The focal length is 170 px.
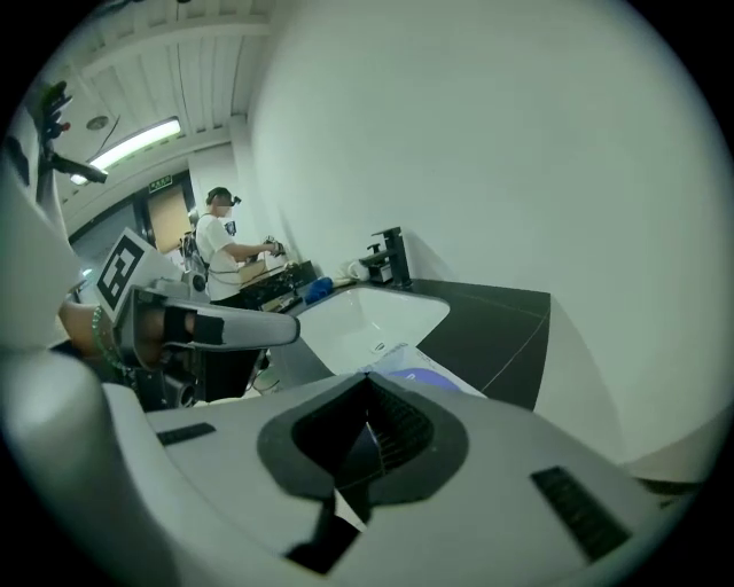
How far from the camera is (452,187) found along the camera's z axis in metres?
0.348

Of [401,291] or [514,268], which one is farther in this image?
[401,291]

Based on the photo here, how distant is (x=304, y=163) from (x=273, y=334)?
1.008 metres

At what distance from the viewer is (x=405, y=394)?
76mm

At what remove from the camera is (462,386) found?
153mm

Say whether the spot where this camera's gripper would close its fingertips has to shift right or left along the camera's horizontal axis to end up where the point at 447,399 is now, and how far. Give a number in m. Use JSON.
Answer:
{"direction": "right", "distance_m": 0.045}

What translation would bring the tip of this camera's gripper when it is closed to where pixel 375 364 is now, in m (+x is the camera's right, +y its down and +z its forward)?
(0.018, 0.047, 0.120)

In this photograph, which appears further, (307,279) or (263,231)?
(263,231)

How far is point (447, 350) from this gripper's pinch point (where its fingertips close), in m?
0.192

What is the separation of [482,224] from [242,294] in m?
1.183

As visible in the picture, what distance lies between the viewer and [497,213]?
0.980ft

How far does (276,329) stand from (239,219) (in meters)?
2.318

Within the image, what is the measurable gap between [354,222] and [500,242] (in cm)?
52.4

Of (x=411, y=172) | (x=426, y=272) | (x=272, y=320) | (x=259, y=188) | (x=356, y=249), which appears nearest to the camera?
(x=272, y=320)

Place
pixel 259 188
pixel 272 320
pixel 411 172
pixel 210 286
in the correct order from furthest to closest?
1. pixel 259 188
2. pixel 210 286
3. pixel 411 172
4. pixel 272 320

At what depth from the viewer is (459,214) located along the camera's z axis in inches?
14.42

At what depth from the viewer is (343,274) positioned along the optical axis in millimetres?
736

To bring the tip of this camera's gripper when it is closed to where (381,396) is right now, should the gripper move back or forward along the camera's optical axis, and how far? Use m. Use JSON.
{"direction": "back", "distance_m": 0.020}

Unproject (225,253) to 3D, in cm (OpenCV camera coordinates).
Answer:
(-102.8, -26.9, 103.5)

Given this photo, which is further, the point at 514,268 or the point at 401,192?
the point at 401,192

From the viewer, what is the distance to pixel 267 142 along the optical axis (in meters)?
1.058

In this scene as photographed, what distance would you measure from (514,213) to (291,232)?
1415 millimetres

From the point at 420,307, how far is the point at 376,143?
20.01 inches

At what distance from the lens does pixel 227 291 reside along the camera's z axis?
107.5 centimetres

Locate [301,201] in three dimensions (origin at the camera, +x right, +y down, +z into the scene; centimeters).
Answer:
(-41.2, -56.0, 97.0)

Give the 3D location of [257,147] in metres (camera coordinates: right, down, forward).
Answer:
(-1.137, -1.492, 1.302)

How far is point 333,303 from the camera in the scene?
63.2 centimetres
